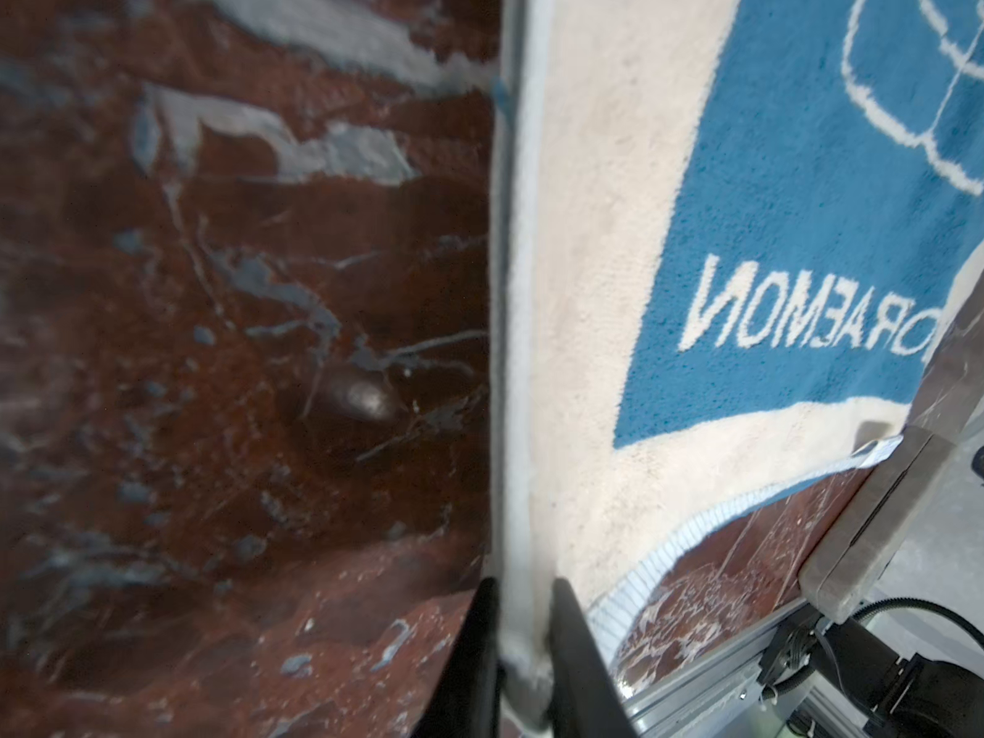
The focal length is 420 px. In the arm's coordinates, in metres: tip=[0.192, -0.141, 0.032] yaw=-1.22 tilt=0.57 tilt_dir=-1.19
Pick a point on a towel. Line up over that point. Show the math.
Towel: at (769, 165)
Where the gripper would land: (470, 526)
Error right in the picture ~ 0.080 m
Error up in the picture ~ 0.085 m
Picture right, in the arm's axes = (cos(yaw), sin(yaw)) = (cos(-1.22), sin(-1.22)) = (0.344, -0.939)
Picture up, in the arm's axes = (-sin(yaw), cos(yaw)) = (0.939, 0.344)
Move = error right * picture right + error up * picture up = 0.080 * (0.344, -0.939) + 0.085 * (0.939, 0.344) = (0.107, -0.046) m
Goal = tip + move = (0.192, -0.141) + (0.107, -0.046) = (0.299, -0.187) m
Length of the move = sqrt(0.107**2 + (-0.046)**2) = 0.116 m
Lined up to begin with (within 0.02 m)? 0.116 >= 0.02, so no
